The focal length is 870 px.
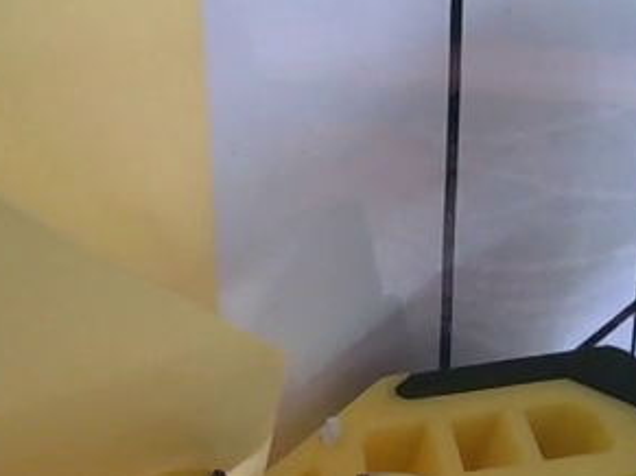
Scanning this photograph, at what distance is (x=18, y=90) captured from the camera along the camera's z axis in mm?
86

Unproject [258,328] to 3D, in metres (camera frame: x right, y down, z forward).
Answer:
(-0.008, 0.013, 0.123)

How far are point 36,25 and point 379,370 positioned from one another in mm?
87

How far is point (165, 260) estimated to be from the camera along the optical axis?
0.349 feet

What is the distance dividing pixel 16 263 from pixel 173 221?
0.072 feet

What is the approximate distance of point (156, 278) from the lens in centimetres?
10.6

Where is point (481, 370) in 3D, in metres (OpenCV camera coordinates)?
(0.025, 0.020, 0.136)

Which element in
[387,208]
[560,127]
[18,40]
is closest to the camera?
[18,40]

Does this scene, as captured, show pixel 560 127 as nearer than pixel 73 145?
No

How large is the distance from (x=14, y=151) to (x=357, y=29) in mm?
57

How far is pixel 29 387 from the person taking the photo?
0.094 m

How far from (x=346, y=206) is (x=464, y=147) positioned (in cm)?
3.4

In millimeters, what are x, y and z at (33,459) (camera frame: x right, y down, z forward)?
(-32, 25, 96)

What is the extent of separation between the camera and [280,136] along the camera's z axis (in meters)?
0.118

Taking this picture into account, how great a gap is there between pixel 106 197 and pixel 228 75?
0.023 metres

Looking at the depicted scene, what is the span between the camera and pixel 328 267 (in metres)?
0.133

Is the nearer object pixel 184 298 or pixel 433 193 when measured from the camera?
pixel 184 298

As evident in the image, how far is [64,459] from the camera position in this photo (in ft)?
0.326

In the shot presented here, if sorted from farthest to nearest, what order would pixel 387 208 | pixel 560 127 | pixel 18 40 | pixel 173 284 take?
pixel 560 127 → pixel 387 208 → pixel 173 284 → pixel 18 40

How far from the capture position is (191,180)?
0.107m

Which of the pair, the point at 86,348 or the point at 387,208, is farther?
the point at 387,208

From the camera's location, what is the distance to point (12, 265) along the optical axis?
89 millimetres
